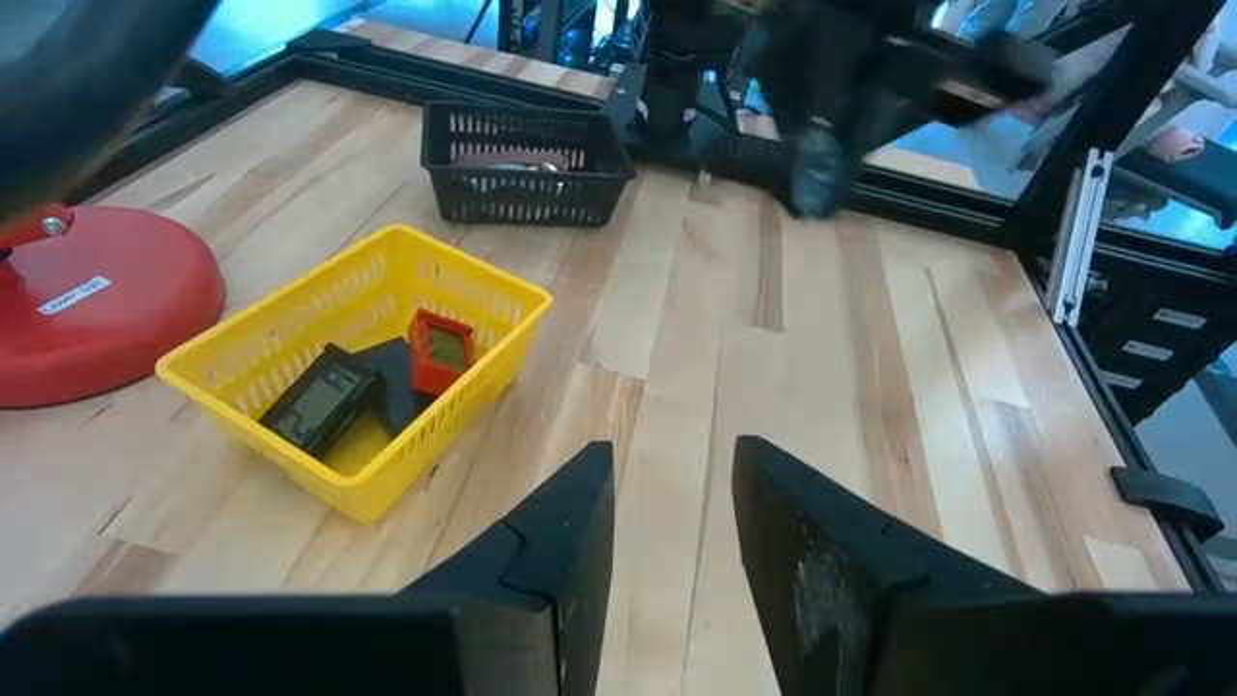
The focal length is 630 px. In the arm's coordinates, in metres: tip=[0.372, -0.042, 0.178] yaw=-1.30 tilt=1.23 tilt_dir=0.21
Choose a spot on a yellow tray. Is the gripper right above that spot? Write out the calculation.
Yellow tray: at (345, 306)
Going straight down, the gripper lands: below the image
Offset right in the image ≈ -0.144 m
Offset up in the image ≈ 0.213 m
Image right, in the arm's axes = (cos(yaw), sin(yaw)) = (cos(-1.30), sin(-1.30)) = (0.267, -0.964)
Image up, in the arm's axes = (-sin(yaw), cos(yaw)) = (0.964, 0.267)
Move = offset right × image right + offset up × image up = -0.144 × (0.267, -0.964) + 0.213 × (0.964, 0.267) = (0.167, 0.196) m
Target = tip + move = (0.372, -0.042) + (0.167, 0.196) = (0.539, 0.154) m
Length of the move = √(0.167² + 0.196²) = 0.257 m
Lined up (within 0.02 m)? 0.257 ≥ 0.02, so no
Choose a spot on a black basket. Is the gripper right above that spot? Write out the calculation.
Black basket: at (484, 194)
Going straight down, the gripper lands: below the image
Offset right in the image ≈ -0.091 m
Offset up in the image ≈ 0.354 m
Image right, in the arm's axes = (cos(yaw), sin(yaw)) = (cos(-1.30), sin(-1.30)) = (0.267, -0.964)
Image up, in the arm's axes = (-sin(yaw), cos(yaw)) = (0.964, 0.267)
Move = offset right × image right + offset up × image up = -0.091 × (0.267, -0.964) + 0.354 × (0.964, 0.267) = (0.317, 0.182) m
Target = tip + move = (0.372, -0.042) + (0.317, 0.182) = (0.689, 0.140) m
Length of the move = √(0.317² + 0.182²) = 0.366 m
Lined up (within 0.02 m)? 0.366 ≥ 0.02, so no
